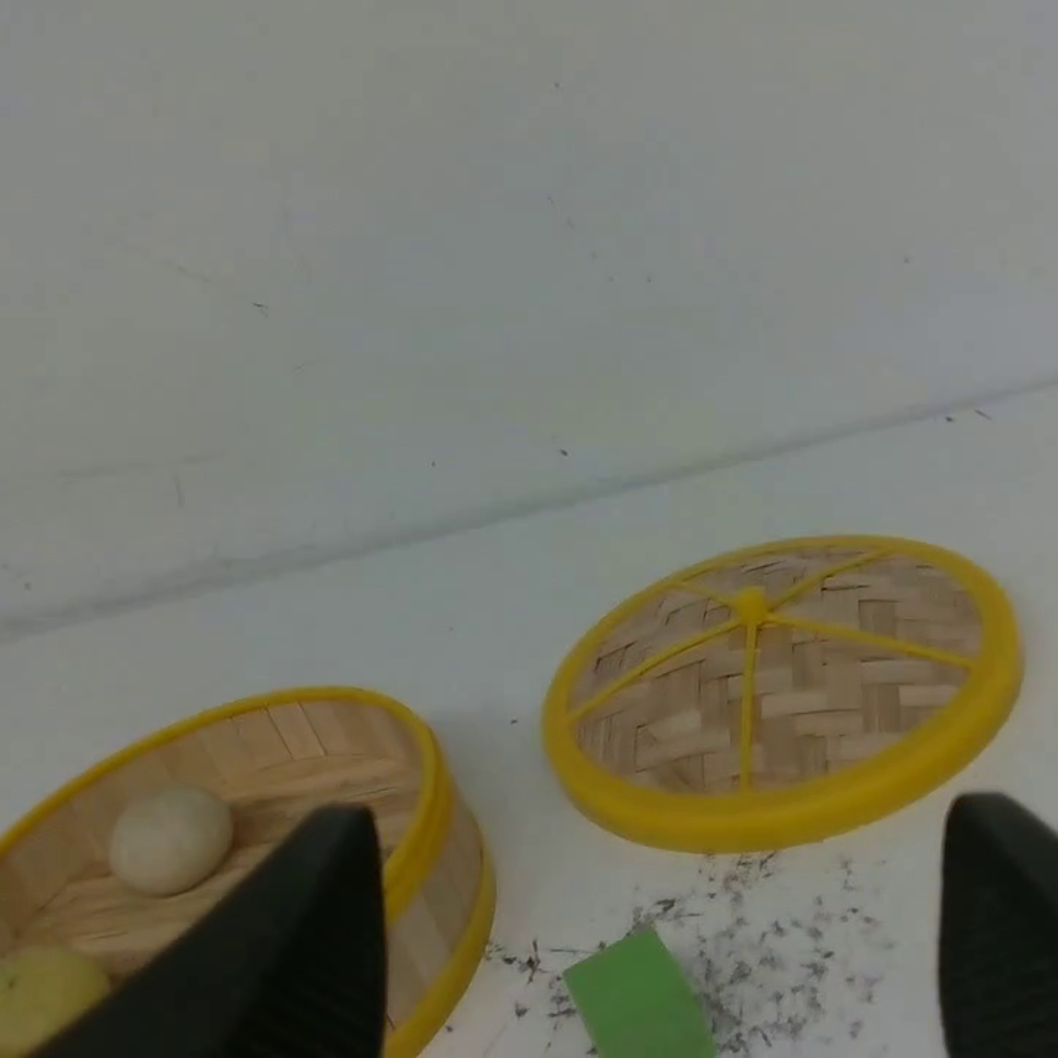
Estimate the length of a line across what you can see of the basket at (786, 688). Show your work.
True span ≈ 21.0 cm
Edge pixels: (546, 753), (1015, 636)
Span in the image = √((1015 − 546)² + (753 − 636)²) = 483 px
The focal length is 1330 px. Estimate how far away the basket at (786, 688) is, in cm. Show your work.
Depth = focal length × true span ÷ span in the image = 1330 × 21.0 ÷ 483 = 57.8 cm
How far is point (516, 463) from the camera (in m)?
0.87
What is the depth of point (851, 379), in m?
0.81
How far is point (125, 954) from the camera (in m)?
0.55
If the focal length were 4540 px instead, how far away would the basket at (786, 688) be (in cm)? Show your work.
Depth = focal length × true span ÷ span in the image = 4540 × 21.0 ÷ 483 = 197.4 cm
